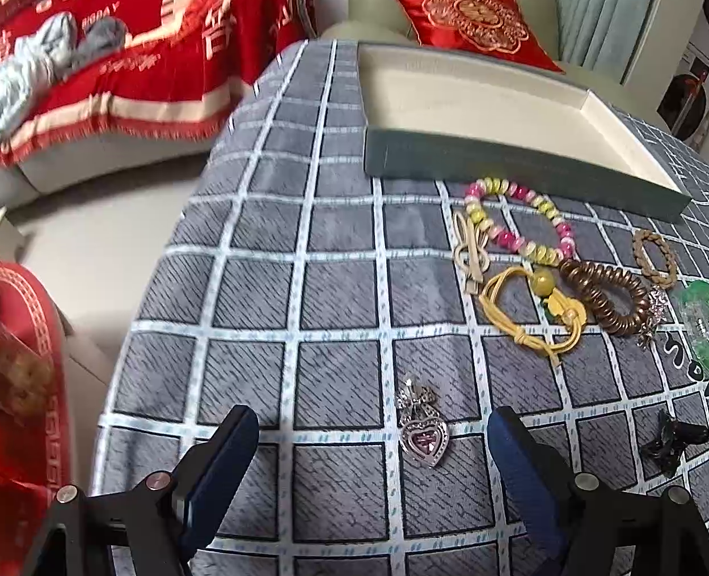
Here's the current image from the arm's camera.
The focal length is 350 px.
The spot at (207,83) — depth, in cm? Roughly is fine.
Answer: 68 centimetres
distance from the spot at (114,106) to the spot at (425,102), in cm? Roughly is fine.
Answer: 89 centimetres
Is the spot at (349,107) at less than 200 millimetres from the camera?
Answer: nope
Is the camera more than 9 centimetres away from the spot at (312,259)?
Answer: yep
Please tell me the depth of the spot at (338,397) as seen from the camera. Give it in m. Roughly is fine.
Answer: 0.13 metres
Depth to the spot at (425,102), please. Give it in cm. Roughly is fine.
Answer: 27 centimetres
